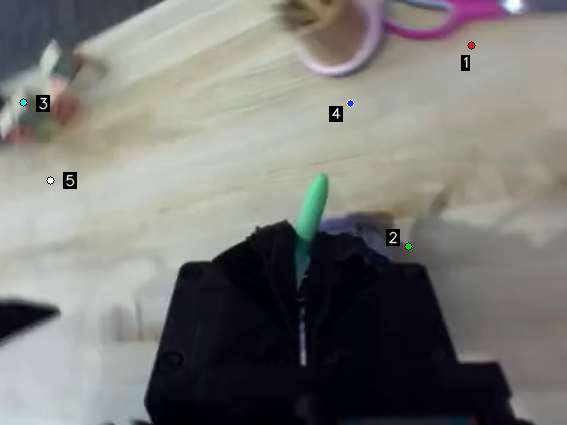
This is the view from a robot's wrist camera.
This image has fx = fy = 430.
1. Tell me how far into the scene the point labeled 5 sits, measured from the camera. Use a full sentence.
Along the camera's viewing axis, the point labeled 5 is 611 millimeters out.
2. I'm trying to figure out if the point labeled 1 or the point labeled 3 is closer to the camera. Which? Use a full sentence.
Of the point labeled 3 and the point labeled 1, the one nearer the lens is the point labeled 1.
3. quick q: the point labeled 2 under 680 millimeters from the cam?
Yep
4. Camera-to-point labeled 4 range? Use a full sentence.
The point labeled 4 appears at a camera distance of 394 millimeters.
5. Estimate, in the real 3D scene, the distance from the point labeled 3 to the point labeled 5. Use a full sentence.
The direct distance between the point labeled 3 and the point labeled 5 works out to 109 millimeters.
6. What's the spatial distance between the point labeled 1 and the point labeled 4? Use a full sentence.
The distance from the point labeled 1 to the point labeled 4 is 111 millimeters.
